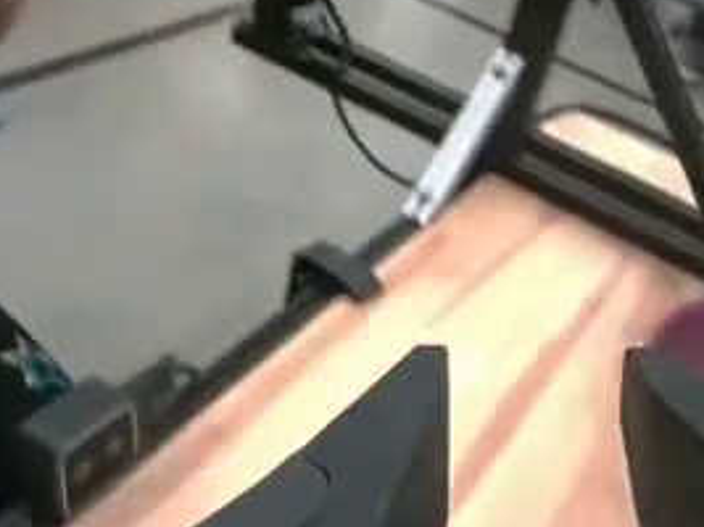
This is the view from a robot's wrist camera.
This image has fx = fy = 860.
In the comparison between the spot at pixel (x=473, y=341) and the spot at pixel (x=544, y=38), the closer to the camera is the spot at pixel (x=473, y=341).
Looking through the camera, the spot at pixel (x=293, y=151) is about 89.5 in away.
The camera is separated from the spot at pixel (x=541, y=338) by 22.4 in.
The depth gap between the spot at pixel (x=647, y=328) and the farther spot at pixel (x=35, y=328) is 41.8 in.
